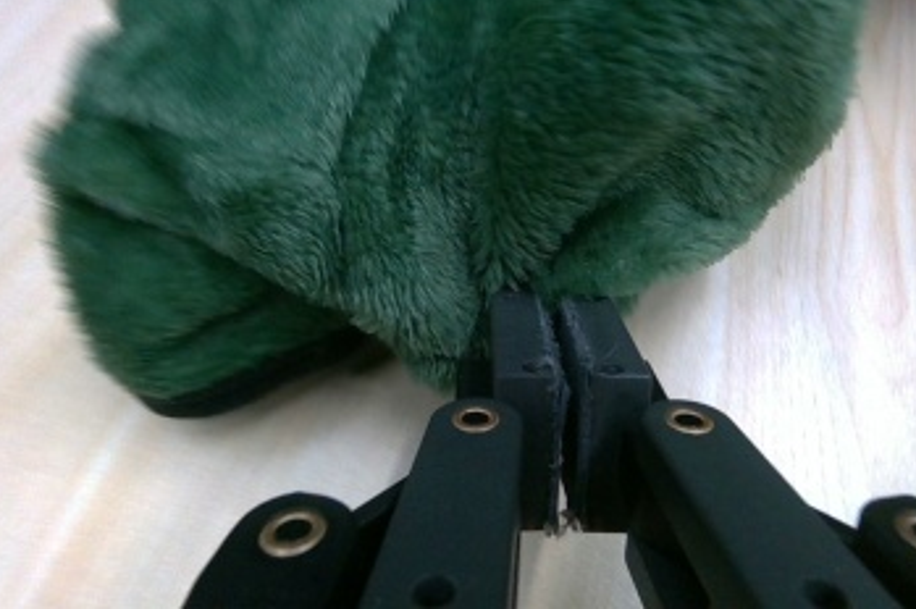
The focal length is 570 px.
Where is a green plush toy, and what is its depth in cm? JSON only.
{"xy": [347, 153], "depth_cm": 10.0}
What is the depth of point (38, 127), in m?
0.177
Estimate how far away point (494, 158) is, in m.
0.085
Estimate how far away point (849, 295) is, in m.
0.134
